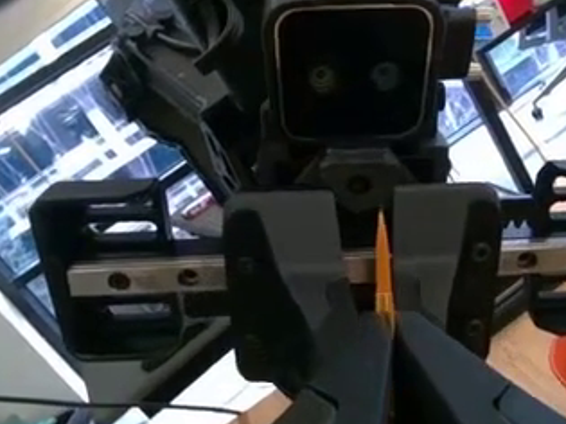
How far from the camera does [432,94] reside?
173 millimetres

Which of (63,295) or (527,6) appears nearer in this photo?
(63,295)

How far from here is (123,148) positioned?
11.750ft

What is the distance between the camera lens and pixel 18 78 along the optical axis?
3.408 metres

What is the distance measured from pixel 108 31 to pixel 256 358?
3582 millimetres

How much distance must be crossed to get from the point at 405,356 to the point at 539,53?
3.844 meters

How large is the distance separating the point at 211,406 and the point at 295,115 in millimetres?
711

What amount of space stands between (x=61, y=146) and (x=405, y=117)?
358.9 cm

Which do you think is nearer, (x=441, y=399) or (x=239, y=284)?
(x=441, y=399)

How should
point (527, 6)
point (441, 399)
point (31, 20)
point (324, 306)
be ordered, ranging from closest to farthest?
point (441, 399) → point (324, 306) → point (527, 6) → point (31, 20)

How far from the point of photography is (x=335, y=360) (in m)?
0.080

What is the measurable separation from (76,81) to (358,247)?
3.569 metres

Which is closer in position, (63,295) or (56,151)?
(63,295)

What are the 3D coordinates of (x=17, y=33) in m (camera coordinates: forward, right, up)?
(3.365, -1.439, 0.973)

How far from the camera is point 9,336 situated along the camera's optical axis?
339.0 cm

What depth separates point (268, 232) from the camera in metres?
0.153

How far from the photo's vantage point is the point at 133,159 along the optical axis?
361.0 cm

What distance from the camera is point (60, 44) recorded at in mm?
3408

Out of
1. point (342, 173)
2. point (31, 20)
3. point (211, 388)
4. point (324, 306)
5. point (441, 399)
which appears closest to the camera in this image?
point (441, 399)

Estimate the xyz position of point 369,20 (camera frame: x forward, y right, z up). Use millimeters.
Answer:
(160, 24, 52)

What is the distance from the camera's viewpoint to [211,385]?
86.8 centimetres

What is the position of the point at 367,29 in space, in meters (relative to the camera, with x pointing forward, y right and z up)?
(0.161, 0.024, 0.050)

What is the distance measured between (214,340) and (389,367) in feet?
2.732
